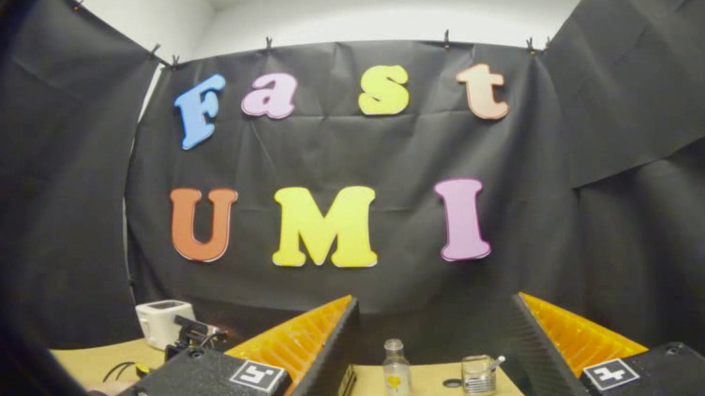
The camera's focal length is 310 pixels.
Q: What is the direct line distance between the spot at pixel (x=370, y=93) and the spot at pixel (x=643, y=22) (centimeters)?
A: 104.2 cm
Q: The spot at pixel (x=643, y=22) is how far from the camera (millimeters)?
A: 391 mm
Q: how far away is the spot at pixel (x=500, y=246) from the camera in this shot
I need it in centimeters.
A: 91.8 cm
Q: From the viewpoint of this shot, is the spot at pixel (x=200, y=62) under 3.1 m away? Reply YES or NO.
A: YES
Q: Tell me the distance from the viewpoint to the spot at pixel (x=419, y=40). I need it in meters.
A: 1.197 m
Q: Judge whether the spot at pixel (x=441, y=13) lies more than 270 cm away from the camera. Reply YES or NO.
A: NO
